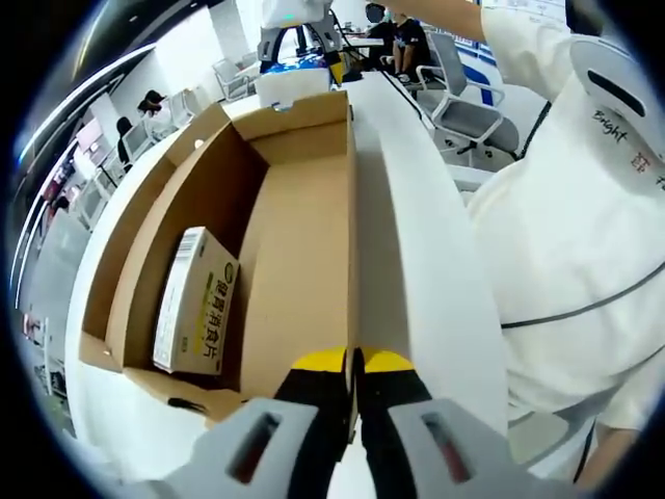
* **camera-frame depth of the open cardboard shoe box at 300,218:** 23.2 centimetres
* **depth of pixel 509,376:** 14.0 centimetres
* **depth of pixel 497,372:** 13.3 centimetres
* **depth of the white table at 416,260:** 19.8 centimetres
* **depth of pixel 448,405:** 5.2 centimetres
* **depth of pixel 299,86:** 22.1 centimetres
